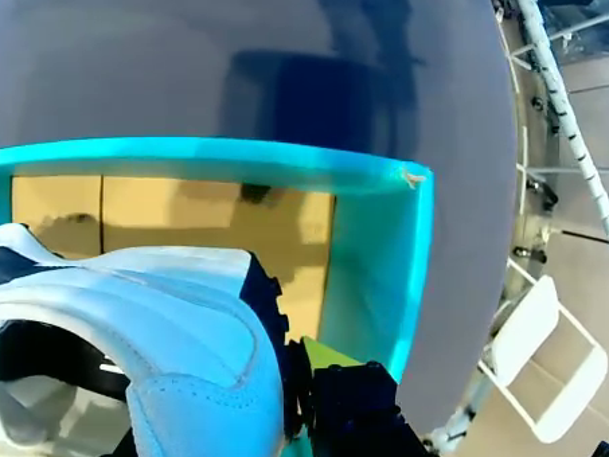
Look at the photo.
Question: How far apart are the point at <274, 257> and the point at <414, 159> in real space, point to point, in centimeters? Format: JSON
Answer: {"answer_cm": 16}

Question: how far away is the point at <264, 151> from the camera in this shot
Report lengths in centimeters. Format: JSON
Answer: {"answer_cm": 10}

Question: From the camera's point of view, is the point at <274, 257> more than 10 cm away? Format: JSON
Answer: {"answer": true}

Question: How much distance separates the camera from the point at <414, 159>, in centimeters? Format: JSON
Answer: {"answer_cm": 25}

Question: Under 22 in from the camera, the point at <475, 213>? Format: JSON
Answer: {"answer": true}

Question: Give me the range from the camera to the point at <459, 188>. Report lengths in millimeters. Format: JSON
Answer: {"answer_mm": 264}

